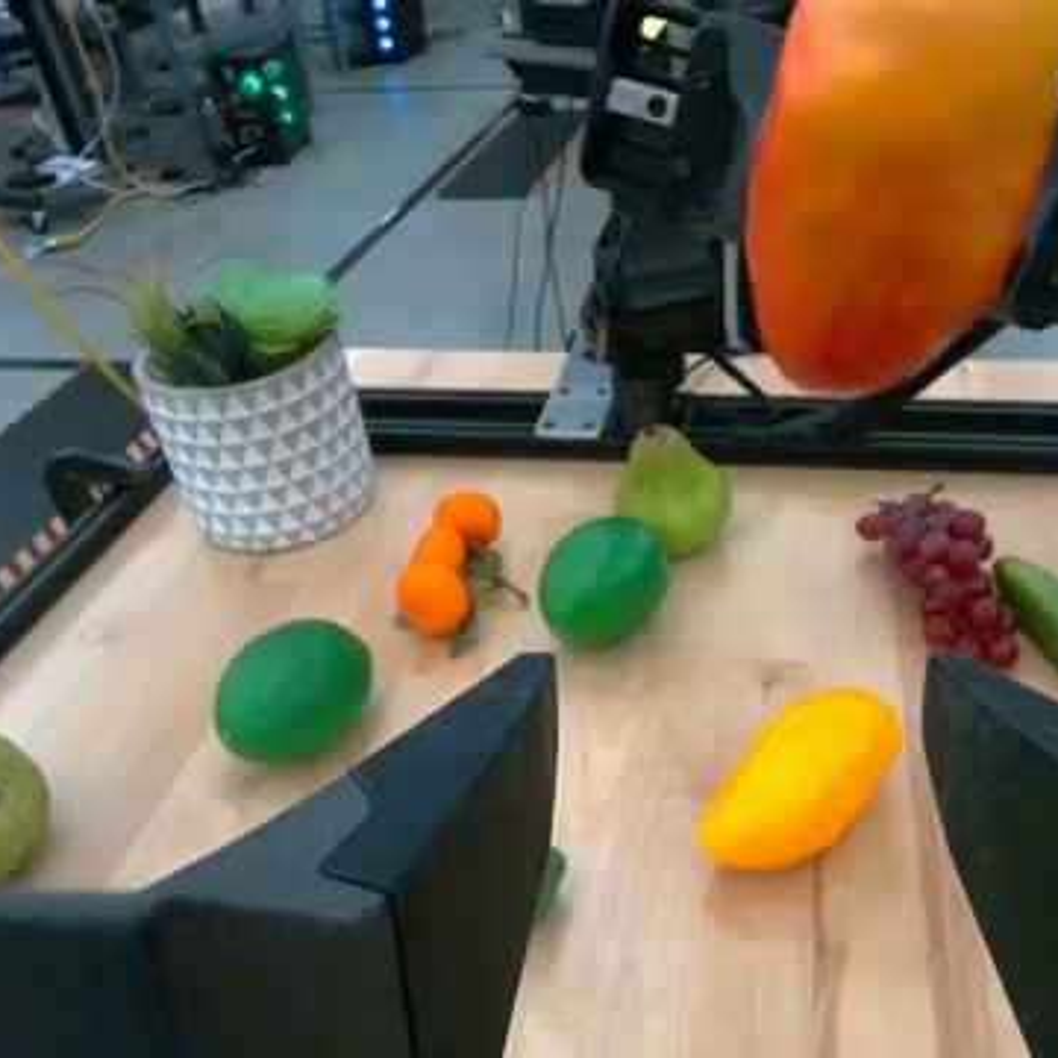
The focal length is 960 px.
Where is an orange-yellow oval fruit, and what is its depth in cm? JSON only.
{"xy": [915, 104], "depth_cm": 16.9}
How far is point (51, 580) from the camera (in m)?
0.616
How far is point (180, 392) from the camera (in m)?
0.576
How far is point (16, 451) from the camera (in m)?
2.458
